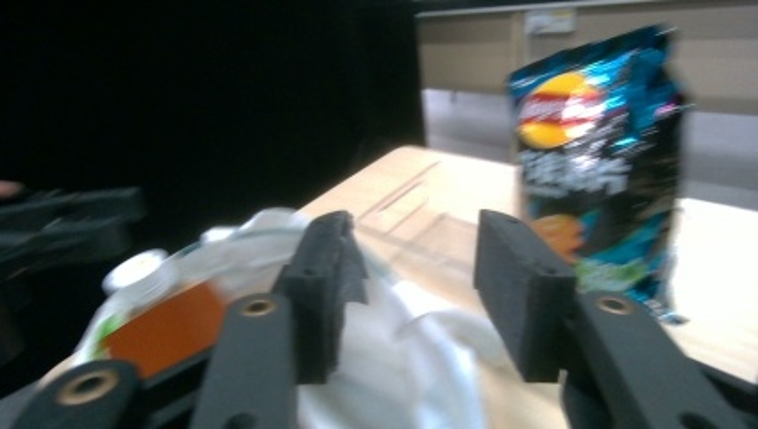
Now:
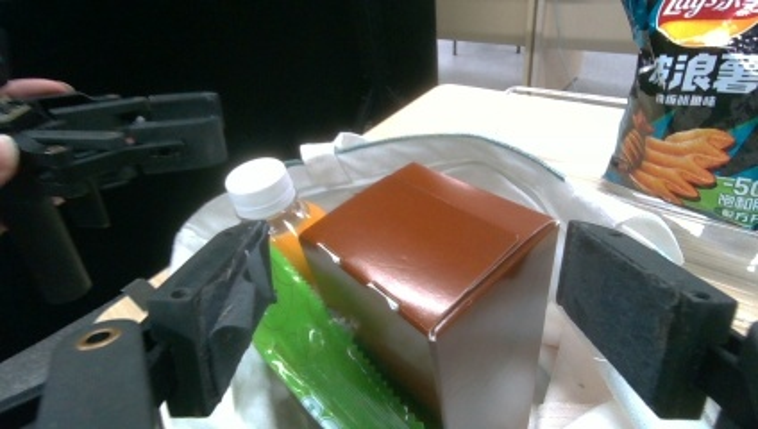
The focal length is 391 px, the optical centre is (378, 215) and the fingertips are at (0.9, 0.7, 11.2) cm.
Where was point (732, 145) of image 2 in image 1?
[584, 231]
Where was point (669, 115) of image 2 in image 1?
[536, 201]
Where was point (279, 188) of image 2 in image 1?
[153, 280]
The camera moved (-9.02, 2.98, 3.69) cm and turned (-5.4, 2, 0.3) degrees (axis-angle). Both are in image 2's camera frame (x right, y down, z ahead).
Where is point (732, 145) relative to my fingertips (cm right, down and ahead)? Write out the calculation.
Match in image 1: (584, 231)
Lens distortion: small
Corrected for the turn = (584, 231) rotated by (5.4, -2, -0.3) degrees = (567, 193)
Shift in x = 567 - 732 = -165 px
Pixels from centre = 567 - 378 = 189 px
Depth = (focal length * move right - pixels from centre * move ahead) / shift = (391 * (-9.02) - 189 * 3.69) / (-165) = (-3526.82 - 697.41) / (-165) = -4224.23 / (-165) = 25.6 cm
Right of the camera ≈ 23.4 cm
Down from the camera ≈ -4.6 cm
From the fingertips = (right, down, depth) - fingertips = (23.4, -4.6, 25.6) - (0.9, 0.7, 11.2) = (22.5, -5.3, 14.4) cm
Between the fingers? no
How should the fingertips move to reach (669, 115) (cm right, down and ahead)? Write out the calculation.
Match in image 1: (536, 201)
Lens distortion: small
Corrected for the turn = (536, 201) rotated by (5.4, -2, -0.3) degrees = (521, 164)
Shift in x = 521 - 669 = -148 px
Pixels from centre = 521 - 378 = 143 px
Depth = (focal length * move right - pixels from centre * move ahead) / shift = (391 * (-9.02) - 143 * 3.69) / (-148) = (-3526.82 - 527.67) / (-148) = -4054.49 / (-148) = 27.4 cm
Right of the camera ≈ 20.6 cm
Down from the camera ≈ -7.1 cm
From the fingertips = (right, down, depth) - fingertips = (20.6, -7.1, 27.4) - (0.9, 0.7, 11.2) = (19.7, -7.8, 16.2) cm
Between the fingers? no
